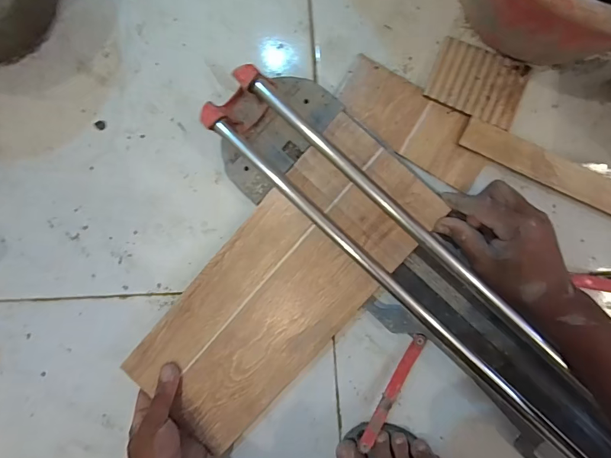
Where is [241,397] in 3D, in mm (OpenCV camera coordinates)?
(-72, 193, 457)

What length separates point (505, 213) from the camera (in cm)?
34.0

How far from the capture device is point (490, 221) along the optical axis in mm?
353

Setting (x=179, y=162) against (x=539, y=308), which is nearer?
(x=539, y=308)

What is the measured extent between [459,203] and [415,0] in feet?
0.769

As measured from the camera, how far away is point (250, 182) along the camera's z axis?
42.6 centimetres

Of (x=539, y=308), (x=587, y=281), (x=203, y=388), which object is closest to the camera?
(x=539, y=308)

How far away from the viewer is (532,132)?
1.334 ft

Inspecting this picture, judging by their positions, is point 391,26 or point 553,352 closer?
point 553,352

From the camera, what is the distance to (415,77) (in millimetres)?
416

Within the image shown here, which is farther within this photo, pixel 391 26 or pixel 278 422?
pixel 278 422

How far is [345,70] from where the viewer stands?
42.7 cm

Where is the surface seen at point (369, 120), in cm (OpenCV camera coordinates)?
(7.3, -12.2, 41.7)

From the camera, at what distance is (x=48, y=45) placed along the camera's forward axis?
48.4 cm

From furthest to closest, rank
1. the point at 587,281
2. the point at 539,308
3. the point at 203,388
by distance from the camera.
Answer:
the point at 203,388 > the point at 587,281 > the point at 539,308

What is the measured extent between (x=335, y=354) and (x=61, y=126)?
1.457ft

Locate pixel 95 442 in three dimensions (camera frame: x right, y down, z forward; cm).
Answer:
(-27.0, 27.6, 53.3)

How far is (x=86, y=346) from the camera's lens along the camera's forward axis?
518 mm

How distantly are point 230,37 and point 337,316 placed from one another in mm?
348

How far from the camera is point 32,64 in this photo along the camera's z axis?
19.37 inches

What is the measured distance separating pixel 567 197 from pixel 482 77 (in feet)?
0.523

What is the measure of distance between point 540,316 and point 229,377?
33.7 cm

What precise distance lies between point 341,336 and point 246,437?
0.174m
